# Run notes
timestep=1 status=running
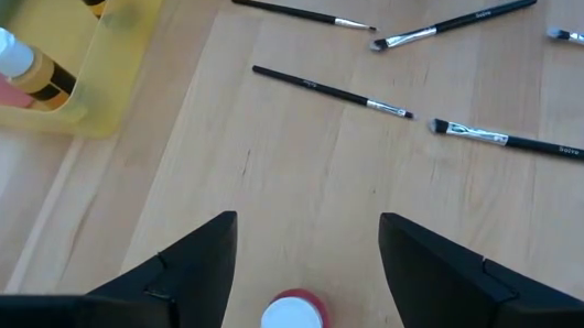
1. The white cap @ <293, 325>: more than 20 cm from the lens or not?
nope
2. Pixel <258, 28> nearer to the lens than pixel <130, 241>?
nope
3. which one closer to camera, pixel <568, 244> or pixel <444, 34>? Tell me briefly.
Of pixel <568, 244> and pixel <444, 34>, the camera is closer to pixel <568, 244>.
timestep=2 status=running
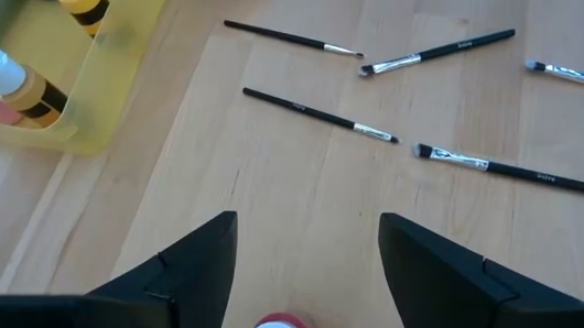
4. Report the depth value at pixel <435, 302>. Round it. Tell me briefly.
From the lens, pixel <435, 302> is about 8 cm away.
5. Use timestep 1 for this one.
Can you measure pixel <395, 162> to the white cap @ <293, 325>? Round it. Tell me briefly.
distance from pixel <395, 162> to the white cap @ <293, 325> is roughly 16 cm
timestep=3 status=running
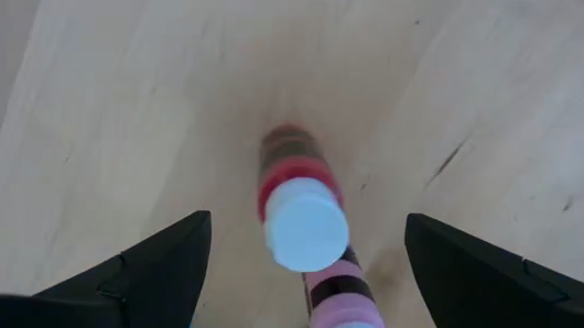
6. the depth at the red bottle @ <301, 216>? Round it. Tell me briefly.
Measured from the camera, the red bottle @ <301, 216> is 11 cm away.
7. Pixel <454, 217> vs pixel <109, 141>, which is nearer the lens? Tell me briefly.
Measured from the camera, the closer of pixel <454, 217> and pixel <109, 141> is pixel <109, 141>.
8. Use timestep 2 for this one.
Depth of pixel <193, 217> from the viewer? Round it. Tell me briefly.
The range from the camera to pixel <193, 217> is 28 cm.
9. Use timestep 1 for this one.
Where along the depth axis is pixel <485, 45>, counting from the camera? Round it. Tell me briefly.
The camera sees pixel <485, 45> at a depth of 30 cm.
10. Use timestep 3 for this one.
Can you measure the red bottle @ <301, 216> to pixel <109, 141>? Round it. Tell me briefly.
The red bottle @ <301, 216> and pixel <109, 141> are 14 cm apart.
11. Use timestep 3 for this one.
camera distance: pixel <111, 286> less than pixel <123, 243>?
yep
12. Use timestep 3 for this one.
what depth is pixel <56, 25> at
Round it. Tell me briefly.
The distance between the lens and pixel <56, 25> is 18 cm.
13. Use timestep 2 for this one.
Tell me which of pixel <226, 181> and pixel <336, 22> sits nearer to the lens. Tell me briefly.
Of the two, pixel <226, 181> and pixel <336, 22>, the one nearest the camera is pixel <226, 181>.
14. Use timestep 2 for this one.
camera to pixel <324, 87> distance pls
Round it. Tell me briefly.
The z-distance from the camera to pixel <324, 87> is 32 cm.
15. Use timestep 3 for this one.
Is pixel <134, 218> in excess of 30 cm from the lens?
nope
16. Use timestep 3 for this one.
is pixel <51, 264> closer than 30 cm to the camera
yep
